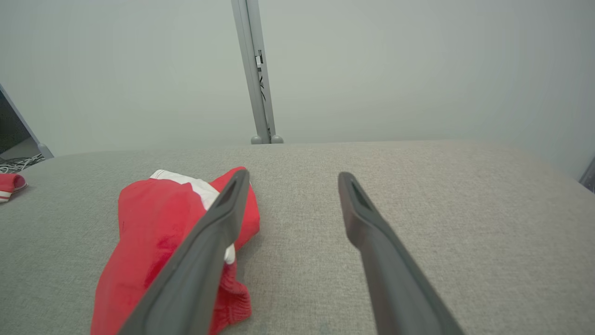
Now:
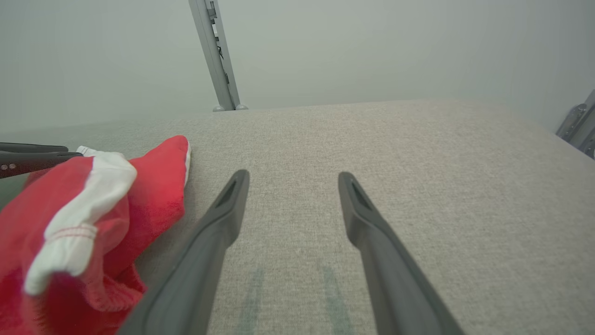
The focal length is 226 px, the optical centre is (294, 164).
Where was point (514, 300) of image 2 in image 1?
[519, 317]
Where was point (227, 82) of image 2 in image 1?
[266, 115]
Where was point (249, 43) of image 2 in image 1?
[288, 84]
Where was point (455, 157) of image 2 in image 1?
[474, 196]
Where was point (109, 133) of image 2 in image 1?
[176, 159]
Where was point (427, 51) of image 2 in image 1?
[451, 93]
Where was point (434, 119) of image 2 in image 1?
[456, 161]
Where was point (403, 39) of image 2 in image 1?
[428, 83]
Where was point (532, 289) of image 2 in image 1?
[535, 309]
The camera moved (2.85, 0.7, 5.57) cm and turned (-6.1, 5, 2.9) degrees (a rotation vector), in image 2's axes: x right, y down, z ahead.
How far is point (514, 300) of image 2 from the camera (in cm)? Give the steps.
Match in image 1: (519, 317)
Lens distortion: too large to triangulate
Depth by eye ≈ 12.7 cm
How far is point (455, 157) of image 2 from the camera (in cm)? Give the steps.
Match in image 1: (474, 196)
Lens distortion: too large to triangulate
Depth by eye ≈ 23.0 cm
